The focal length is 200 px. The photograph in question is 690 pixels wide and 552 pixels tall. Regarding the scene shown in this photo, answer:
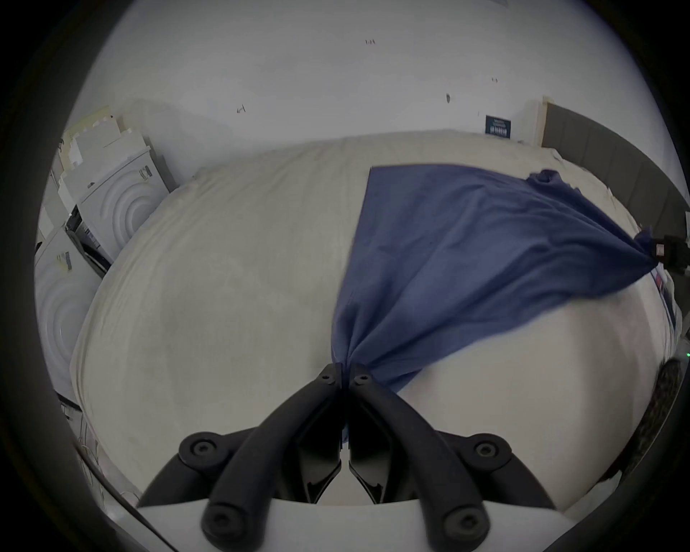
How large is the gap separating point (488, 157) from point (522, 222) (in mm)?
385

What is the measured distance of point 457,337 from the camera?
0.154 meters

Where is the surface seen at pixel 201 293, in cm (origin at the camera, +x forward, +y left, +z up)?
(24.1, 20.3, -2.4)

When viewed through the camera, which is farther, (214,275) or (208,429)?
(214,275)

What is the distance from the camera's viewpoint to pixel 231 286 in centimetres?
24.0

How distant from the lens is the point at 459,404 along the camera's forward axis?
4.89 inches

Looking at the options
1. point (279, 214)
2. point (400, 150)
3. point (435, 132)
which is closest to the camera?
point (279, 214)

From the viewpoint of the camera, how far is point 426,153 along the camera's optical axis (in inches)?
18.42

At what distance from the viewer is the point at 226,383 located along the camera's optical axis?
15.9cm

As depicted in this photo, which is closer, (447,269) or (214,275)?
(447,269)

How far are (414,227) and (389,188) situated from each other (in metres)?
0.118

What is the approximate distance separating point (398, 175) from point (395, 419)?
40.0 centimetres

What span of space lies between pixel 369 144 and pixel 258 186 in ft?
1.290

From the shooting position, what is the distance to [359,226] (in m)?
0.272

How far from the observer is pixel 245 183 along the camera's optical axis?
502 millimetres

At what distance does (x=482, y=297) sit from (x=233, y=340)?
0.262 meters

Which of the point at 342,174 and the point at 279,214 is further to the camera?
the point at 342,174

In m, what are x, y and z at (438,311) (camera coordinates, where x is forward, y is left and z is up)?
(0.166, -0.082, -0.030)

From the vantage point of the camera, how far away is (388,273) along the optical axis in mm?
204

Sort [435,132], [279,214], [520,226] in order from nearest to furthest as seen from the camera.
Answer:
[520,226] < [279,214] < [435,132]

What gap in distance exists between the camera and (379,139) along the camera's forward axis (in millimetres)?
634

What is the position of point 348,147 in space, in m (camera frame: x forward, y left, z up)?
(0.588, -0.009, 0.428)

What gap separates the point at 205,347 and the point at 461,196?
1.382 ft
